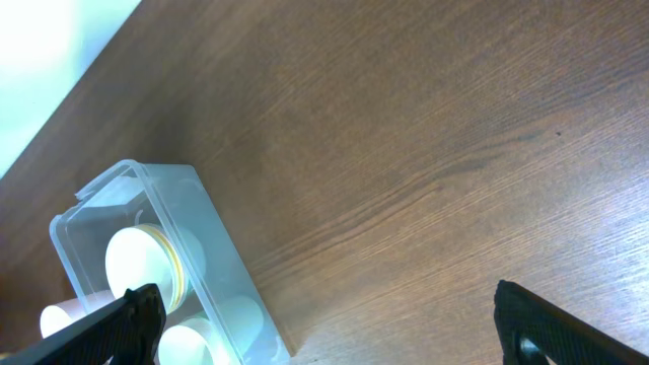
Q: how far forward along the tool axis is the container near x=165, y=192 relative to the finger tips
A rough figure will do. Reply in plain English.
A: Measured along the approach axis, the fingertips are short of the container near x=165, y=192 by 10 inches.
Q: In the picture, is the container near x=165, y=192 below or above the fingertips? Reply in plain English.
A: The container near x=165, y=192 appears above the fingertips in the picture.
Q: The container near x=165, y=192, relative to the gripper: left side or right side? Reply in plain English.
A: In this image, the container near x=165, y=192 sits on the gripper's left.
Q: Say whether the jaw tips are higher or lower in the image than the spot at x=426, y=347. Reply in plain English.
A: In the image, the jaw tips appear higher than the spot at x=426, y=347.
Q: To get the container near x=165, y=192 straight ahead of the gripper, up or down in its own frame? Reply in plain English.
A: In the end effector's frame, the vertical direction toward the container near x=165, y=192 is down.
